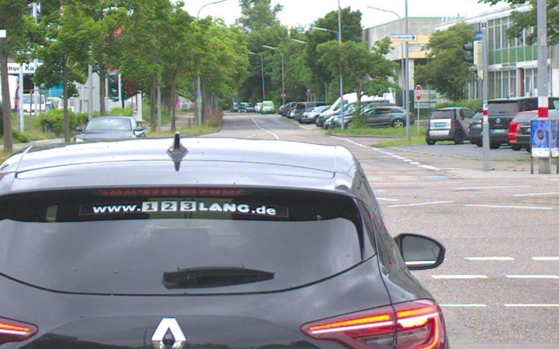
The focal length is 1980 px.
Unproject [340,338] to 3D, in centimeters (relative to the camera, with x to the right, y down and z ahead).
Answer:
(17, 45, 551)

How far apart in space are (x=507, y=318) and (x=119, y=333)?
1001cm

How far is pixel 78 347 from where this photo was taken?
213 inches

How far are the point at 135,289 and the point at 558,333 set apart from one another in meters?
9.27

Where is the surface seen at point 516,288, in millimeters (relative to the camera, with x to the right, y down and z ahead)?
(2127, 1013, 17782)

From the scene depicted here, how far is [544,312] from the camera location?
15.5 m

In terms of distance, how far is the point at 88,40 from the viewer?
6743cm

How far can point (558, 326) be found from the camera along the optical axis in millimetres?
14605

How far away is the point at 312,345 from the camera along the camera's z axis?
214 inches

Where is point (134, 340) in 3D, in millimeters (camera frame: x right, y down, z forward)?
(-392, 448, 5368)

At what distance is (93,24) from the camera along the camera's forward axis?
68.0m

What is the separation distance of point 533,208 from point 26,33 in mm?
32834

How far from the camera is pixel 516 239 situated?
2304cm

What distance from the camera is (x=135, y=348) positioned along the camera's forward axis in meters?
5.37

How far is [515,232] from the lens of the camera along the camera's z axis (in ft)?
79.1
